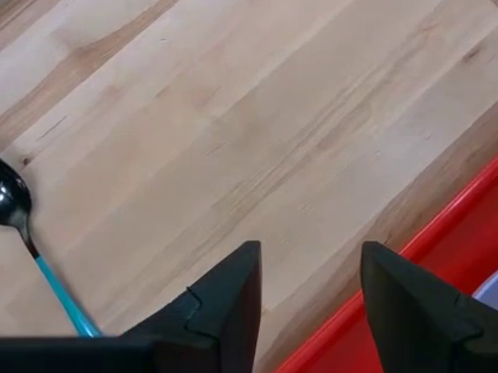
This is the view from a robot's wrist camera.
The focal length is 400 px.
<question>Should the TCP slide left or right to align with the teal handle at (62, 295)?</question>
<answer>Left</answer>
<question>Up or down, and how much, to bring the fingers in line with the teal handle at (62, 295) in the wrist camera picture? Roughly is fine.</question>
<answer>Down by 11 cm</answer>
